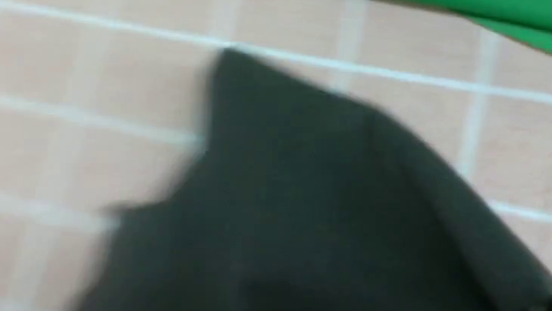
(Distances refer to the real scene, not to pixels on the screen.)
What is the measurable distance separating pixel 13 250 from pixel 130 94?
0.07m

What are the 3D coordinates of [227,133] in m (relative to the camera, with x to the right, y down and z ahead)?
(-0.017, -0.008, 0.241)

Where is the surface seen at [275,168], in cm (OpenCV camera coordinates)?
(0.0, 0.4, 23.5)

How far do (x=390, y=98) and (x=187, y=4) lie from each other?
0.08m

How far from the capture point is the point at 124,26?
257mm

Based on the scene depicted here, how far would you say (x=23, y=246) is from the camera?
0.25 m

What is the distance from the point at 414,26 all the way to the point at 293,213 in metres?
0.07

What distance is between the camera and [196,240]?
0.24m

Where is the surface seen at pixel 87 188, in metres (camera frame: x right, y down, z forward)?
(-0.067, 0.012, 0.248)

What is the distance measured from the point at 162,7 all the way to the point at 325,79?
0.07m

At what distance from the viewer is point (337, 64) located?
0.769 feet

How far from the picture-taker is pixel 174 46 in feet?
0.82

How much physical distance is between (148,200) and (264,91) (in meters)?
0.06

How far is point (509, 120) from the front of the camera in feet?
0.71

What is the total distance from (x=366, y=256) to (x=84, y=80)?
121 millimetres

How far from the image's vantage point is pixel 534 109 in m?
0.22

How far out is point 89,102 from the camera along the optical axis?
255 millimetres

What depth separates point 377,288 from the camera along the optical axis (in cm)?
21.7
